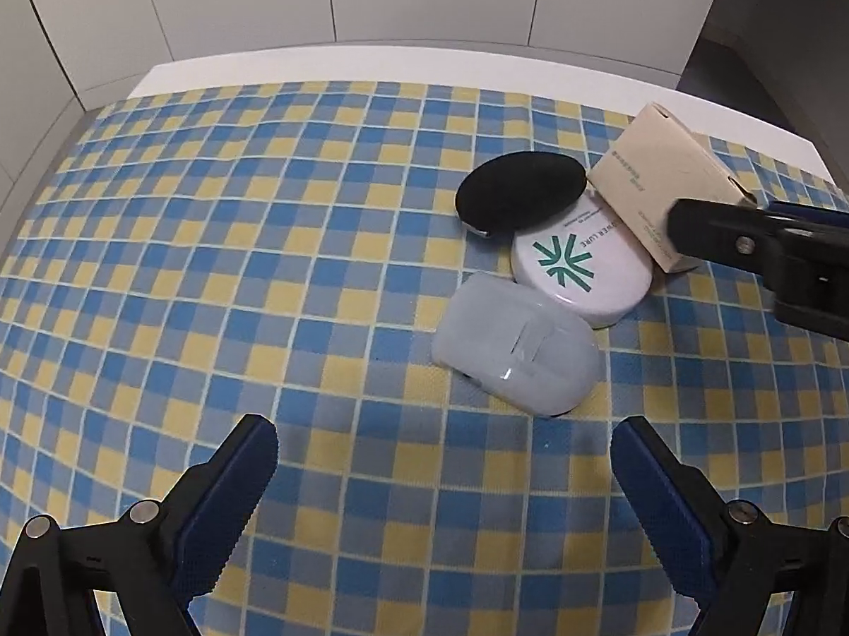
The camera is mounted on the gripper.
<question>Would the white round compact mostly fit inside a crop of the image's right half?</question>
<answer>yes</answer>
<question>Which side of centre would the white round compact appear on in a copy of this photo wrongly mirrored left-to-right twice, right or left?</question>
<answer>right</answer>
